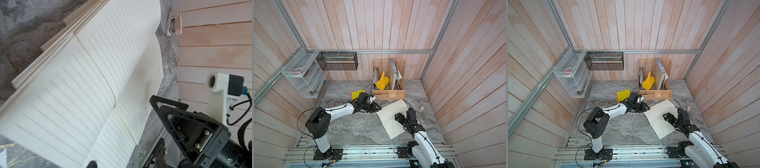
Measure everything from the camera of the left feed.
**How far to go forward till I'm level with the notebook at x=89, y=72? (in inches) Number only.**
3.8

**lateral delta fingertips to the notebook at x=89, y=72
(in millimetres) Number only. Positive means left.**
+42

